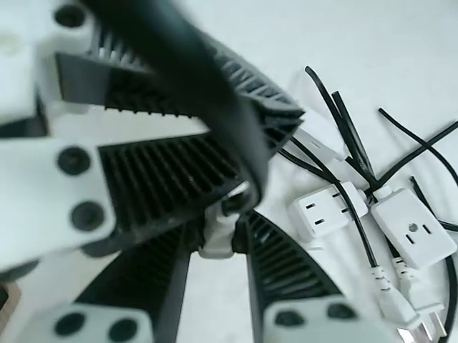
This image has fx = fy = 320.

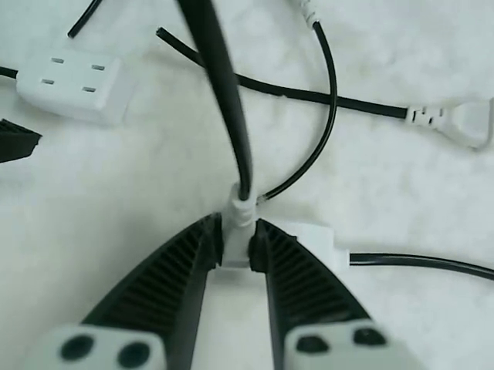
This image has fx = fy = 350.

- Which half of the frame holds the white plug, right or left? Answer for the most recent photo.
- Left.
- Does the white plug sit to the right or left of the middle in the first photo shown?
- Right.
